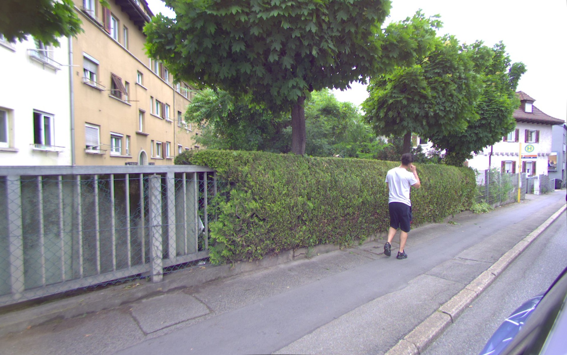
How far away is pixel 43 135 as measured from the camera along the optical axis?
10.4 m

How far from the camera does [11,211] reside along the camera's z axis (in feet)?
7.94

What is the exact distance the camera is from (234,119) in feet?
42.3

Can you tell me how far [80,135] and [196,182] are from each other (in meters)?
11.7

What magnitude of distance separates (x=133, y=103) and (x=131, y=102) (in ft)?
1.01

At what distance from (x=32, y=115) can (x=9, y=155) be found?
1.67 metres

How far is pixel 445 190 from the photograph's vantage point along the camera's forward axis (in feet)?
27.1

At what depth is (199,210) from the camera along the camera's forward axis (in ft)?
12.0

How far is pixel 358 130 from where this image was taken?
12974 millimetres

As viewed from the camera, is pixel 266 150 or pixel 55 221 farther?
pixel 266 150

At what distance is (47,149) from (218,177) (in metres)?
9.87

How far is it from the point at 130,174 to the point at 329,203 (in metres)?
2.97

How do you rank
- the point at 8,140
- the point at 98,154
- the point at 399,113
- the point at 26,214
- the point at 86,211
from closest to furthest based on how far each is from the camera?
the point at 26,214
the point at 86,211
the point at 399,113
the point at 8,140
the point at 98,154

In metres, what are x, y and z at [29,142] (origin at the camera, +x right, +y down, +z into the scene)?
(-8.19, -1.01, 9.61)

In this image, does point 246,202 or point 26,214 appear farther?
point 246,202

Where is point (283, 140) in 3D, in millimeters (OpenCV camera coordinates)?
(162, -1453, 13292)

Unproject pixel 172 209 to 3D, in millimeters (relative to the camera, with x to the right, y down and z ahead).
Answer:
(-1204, 389, 3307)

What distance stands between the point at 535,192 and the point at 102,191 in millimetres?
30871

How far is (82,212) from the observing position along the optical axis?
111 inches

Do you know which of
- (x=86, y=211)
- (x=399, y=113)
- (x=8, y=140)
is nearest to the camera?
(x=86, y=211)

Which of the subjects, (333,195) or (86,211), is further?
(333,195)

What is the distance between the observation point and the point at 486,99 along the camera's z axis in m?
9.49

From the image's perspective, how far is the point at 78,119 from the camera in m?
12.3
